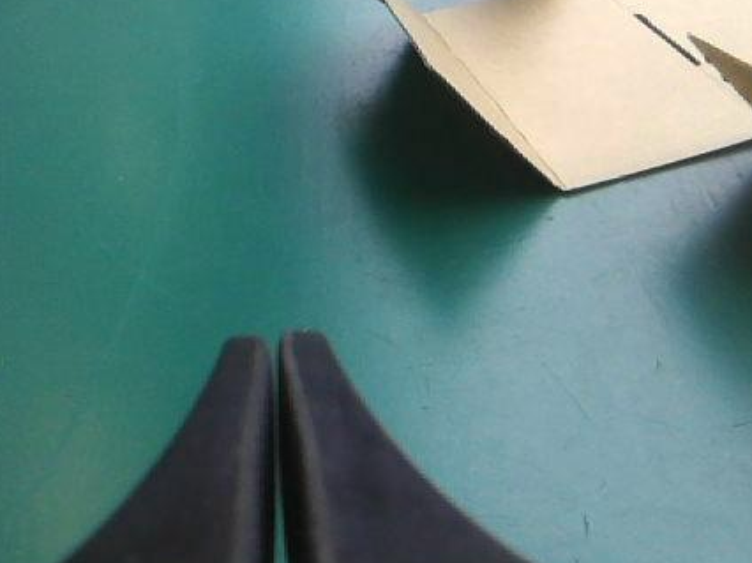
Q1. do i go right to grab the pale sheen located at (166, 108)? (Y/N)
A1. N

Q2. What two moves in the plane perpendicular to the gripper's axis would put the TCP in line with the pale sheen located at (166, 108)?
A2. 5.2 cm to the left, 6.7 cm down

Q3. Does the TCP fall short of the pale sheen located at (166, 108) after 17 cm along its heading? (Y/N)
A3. Y

